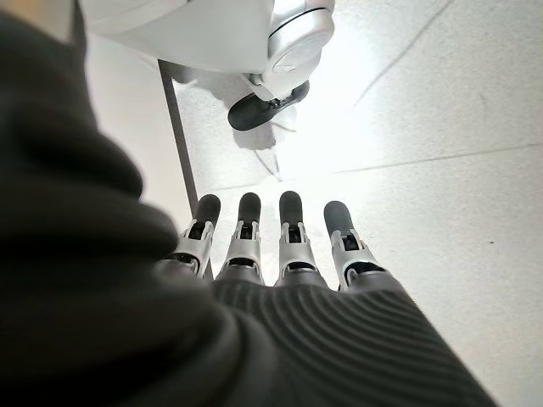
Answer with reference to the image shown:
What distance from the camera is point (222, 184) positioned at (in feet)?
1.996

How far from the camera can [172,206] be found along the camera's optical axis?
489 millimetres

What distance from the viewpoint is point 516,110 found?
0.454 meters

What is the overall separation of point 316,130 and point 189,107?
0.291 m

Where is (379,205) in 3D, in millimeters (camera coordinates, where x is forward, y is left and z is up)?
(541, -278, -3)

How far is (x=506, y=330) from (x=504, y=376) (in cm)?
12.4

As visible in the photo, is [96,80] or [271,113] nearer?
[96,80]

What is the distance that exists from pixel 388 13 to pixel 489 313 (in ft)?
2.128

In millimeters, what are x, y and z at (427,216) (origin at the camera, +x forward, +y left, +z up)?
(525, -368, -26)

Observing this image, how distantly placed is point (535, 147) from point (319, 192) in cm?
40.1

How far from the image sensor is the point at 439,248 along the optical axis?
53.0 cm

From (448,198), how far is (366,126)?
0.721 ft

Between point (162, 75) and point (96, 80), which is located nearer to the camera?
point (96, 80)

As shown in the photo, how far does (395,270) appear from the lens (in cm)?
56.0

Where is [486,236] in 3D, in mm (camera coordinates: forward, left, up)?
(507, -480, -67)

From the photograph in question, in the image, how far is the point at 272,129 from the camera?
22.05 inches

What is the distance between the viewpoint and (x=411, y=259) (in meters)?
0.548

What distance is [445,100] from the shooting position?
0.479 m

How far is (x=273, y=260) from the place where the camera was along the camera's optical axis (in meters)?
0.625

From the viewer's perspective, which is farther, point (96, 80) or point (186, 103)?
point (186, 103)

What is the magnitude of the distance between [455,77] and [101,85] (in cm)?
60.3
